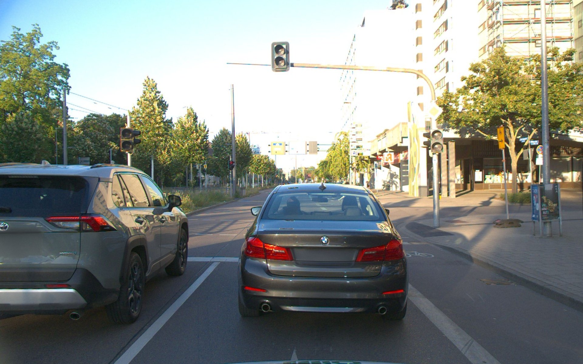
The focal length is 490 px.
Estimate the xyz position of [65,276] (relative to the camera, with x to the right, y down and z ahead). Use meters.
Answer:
(-2.05, 0.82, 4.34)

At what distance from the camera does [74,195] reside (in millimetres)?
4664

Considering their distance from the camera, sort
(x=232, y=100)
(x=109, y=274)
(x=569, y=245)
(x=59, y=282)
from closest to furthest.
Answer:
1. (x=59, y=282)
2. (x=109, y=274)
3. (x=569, y=245)
4. (x=232, y=100)

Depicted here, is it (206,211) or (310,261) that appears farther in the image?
(206,211)

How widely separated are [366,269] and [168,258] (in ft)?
10.9

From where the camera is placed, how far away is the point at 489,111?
106 feet

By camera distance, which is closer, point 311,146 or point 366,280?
point 366,280

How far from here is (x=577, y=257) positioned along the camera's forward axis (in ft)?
28.6

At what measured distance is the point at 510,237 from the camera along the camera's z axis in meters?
12.1

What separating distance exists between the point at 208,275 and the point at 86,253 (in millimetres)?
3639

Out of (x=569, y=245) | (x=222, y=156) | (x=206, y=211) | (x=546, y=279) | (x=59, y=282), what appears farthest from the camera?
(x=222, y=156)

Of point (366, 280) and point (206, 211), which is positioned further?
point (206, 211)

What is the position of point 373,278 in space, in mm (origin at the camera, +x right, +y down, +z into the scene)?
(722, 888, 4562)

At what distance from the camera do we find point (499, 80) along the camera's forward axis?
111 feet

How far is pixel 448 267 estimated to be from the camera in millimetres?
8952

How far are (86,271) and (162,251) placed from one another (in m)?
1.99

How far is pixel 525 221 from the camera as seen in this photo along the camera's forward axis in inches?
594

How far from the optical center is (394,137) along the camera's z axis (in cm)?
5108

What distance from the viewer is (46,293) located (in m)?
4.25

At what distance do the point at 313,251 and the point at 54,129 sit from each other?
2717 inches

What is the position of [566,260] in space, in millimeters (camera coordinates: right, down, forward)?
(4724, 1363, 8573)

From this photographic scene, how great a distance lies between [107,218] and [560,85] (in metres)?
31.3

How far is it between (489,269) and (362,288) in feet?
17.2
